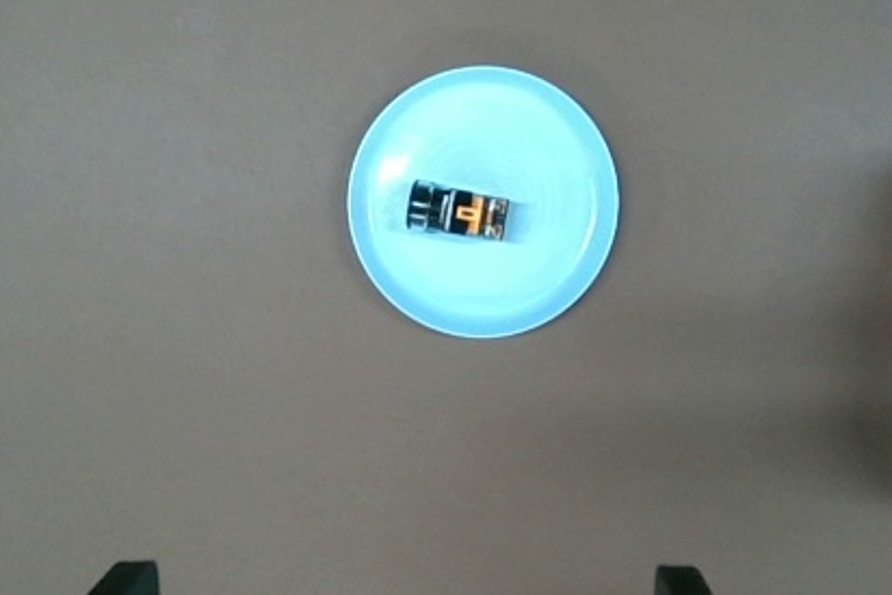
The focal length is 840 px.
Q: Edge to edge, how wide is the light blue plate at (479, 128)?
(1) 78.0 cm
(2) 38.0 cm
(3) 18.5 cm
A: (3) 18.5 cm
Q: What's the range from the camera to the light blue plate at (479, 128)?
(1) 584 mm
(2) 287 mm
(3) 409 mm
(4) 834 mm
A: (1) 584 mm
